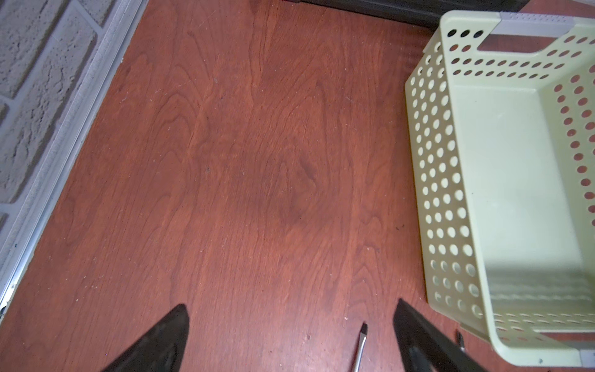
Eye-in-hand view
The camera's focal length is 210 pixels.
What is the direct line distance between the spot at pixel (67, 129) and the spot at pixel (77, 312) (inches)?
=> 9.0
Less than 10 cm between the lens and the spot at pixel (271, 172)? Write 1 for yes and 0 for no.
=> 0
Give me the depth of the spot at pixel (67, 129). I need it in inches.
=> 11.4
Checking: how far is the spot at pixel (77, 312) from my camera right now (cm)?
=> 21.8
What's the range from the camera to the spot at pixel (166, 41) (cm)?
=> 29.1
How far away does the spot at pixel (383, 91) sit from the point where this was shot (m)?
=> 0.288
